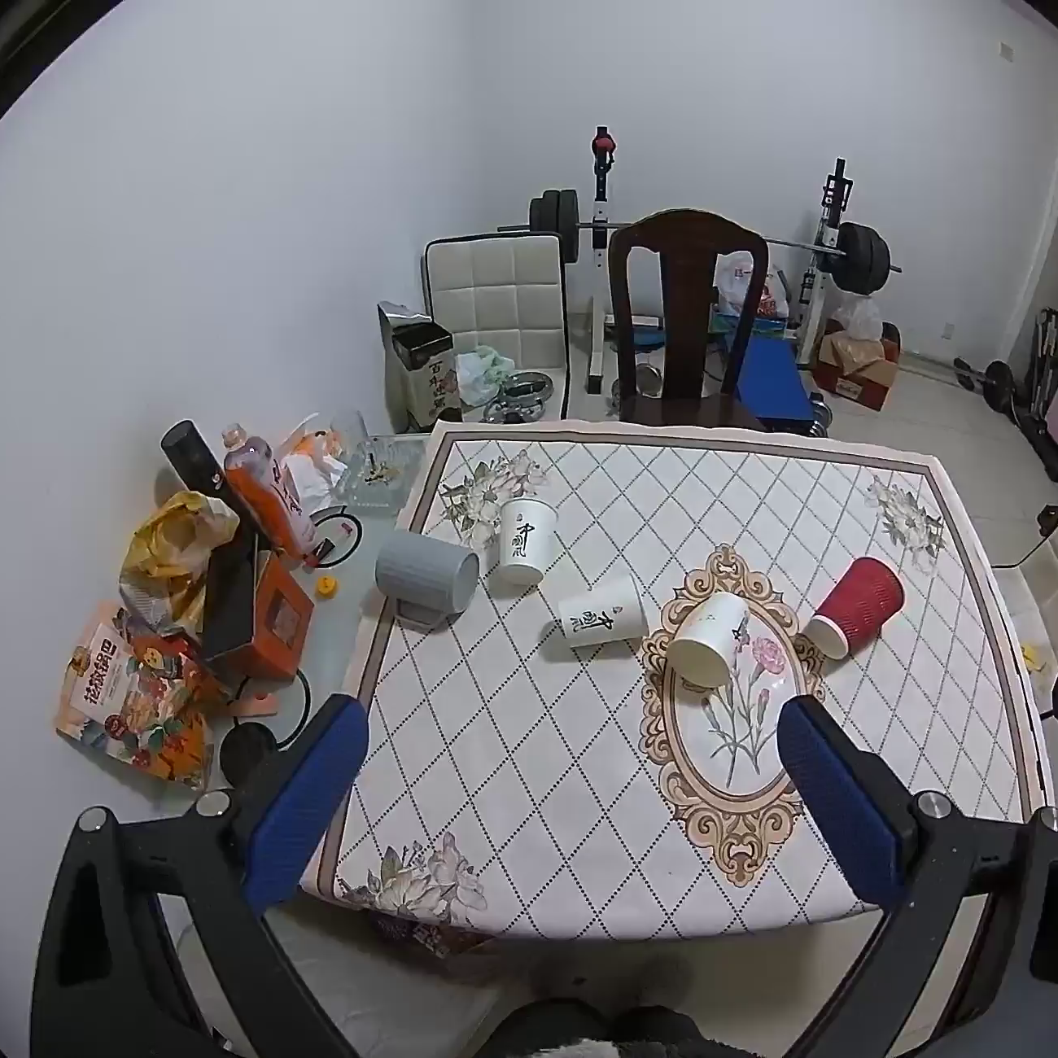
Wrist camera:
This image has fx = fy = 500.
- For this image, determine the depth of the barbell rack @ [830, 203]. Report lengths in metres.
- Along the camera's viewing axis, the barbell rack @ [830, 203] is 1.521 m out.
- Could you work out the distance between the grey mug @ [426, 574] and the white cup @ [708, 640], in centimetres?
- The grey mug @ [426, 574] and the white cup @ [708, 640] are 31.6 cm apart.
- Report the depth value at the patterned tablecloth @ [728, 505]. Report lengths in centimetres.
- From where the picture was taken, the patterned tablecloth @ [728, 505] is about 69.2 cm away.
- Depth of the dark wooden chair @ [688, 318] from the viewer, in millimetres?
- The dark wooden chair @ [688, 318] lies at roughly 1217 mm from the camera.
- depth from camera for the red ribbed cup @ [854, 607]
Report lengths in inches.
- The red ribbed cup @ [854, 607] has a depth from the camera of 19.9 in.
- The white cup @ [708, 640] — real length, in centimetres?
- From one end to the other, the white cup @ [708, 640] is roughly 10.7 cm.
